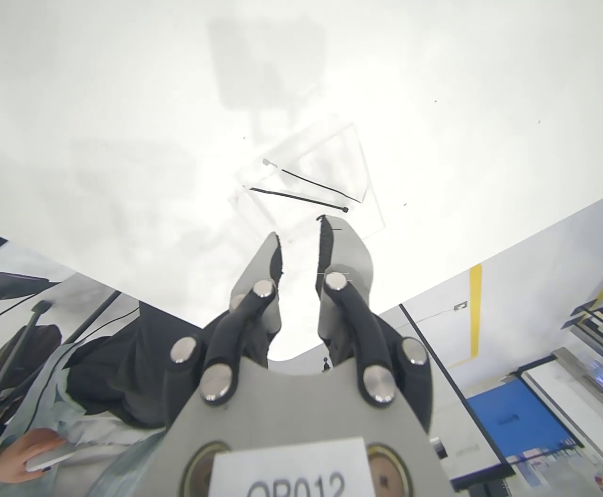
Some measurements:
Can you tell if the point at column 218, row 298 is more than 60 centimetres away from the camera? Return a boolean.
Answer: False
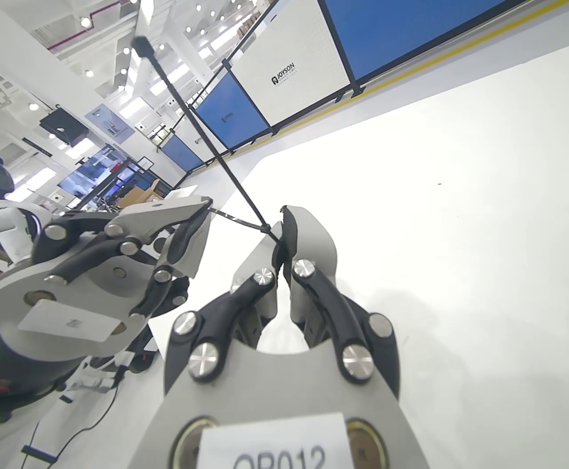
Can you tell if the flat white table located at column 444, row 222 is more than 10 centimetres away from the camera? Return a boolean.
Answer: True
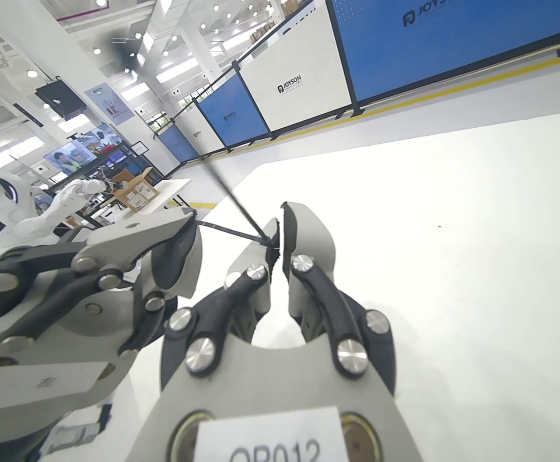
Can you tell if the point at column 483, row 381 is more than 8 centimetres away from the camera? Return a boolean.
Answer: True
